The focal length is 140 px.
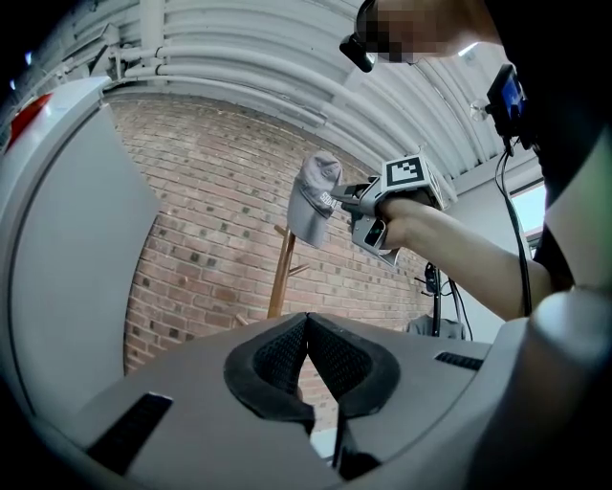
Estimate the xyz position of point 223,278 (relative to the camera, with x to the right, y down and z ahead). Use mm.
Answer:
(-366, 157, 580)

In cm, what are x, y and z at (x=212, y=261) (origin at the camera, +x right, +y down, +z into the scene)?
(-41.7, 8.1, 57.8)

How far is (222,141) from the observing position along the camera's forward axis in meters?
0.727

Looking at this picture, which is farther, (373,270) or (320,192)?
(373,270)

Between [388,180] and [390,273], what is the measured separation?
1063 millimetres

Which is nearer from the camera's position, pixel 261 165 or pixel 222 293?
pixel 222 293

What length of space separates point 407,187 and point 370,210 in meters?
0.060

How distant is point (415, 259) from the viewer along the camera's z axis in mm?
1241

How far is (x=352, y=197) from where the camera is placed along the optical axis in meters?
0.246

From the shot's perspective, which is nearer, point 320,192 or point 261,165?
point 320,192

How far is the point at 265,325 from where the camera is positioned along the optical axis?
8.7 centimetres

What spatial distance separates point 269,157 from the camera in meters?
0.839

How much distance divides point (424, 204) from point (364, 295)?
835 mm

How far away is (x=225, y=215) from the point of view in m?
0.647

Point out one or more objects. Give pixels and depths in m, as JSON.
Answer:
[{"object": "cap", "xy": [315, 196], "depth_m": 0.309}]

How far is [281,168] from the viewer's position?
33.61 inches

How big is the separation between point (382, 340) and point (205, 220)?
2.514ft

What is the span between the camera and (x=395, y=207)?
179 mm
